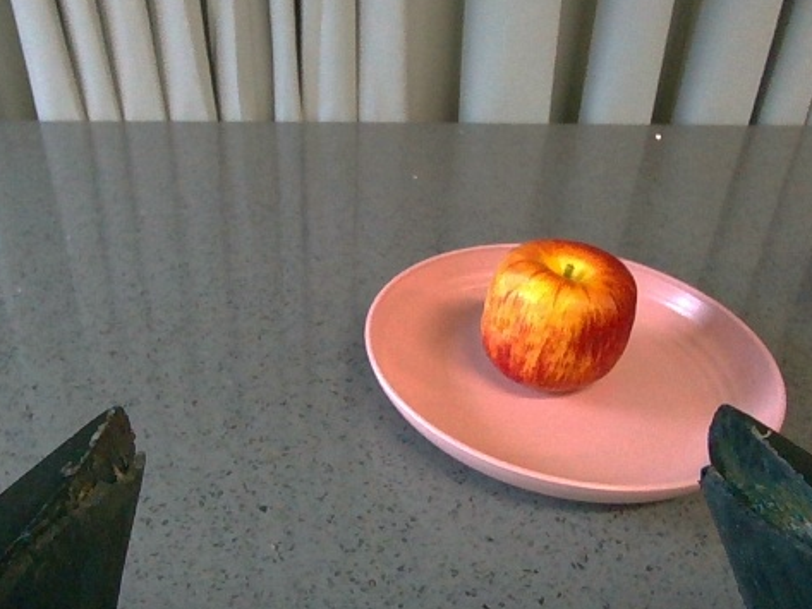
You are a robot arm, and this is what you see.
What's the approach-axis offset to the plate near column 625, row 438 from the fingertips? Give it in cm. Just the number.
15.2
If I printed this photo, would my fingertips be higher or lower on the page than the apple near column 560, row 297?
lower
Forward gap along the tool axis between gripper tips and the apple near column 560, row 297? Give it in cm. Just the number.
17.6
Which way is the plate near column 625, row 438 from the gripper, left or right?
right
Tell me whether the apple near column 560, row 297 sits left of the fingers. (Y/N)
N
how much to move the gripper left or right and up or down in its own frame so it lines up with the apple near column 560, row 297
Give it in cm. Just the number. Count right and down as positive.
[8.4, 9.0]
